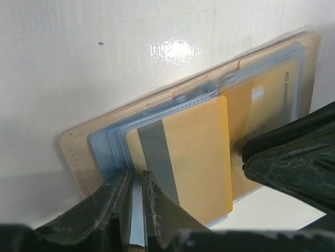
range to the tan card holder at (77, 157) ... 13 cm
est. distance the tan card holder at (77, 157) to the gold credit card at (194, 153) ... 6 cm
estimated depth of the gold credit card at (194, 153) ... 16 cm
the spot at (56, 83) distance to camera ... 12 cm
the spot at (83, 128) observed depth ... 13 cm
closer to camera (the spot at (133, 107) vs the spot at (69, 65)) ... the spot at (69, 65)
